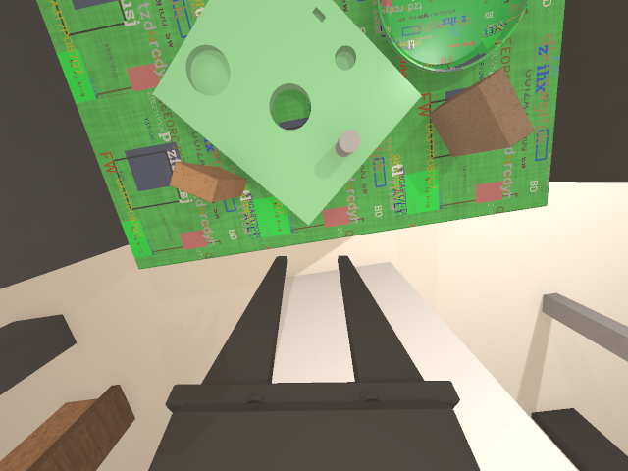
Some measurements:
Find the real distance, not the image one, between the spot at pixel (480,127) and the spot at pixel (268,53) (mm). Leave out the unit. 208
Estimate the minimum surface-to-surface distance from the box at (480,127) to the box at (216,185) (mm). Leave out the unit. 213
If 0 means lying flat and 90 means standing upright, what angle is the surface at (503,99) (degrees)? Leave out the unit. 0
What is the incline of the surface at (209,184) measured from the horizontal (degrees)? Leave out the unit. 1
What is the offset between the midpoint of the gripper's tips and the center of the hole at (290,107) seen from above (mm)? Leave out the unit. 122
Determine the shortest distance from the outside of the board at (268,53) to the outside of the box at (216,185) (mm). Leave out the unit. 7
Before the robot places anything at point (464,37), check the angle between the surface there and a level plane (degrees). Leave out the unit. 0
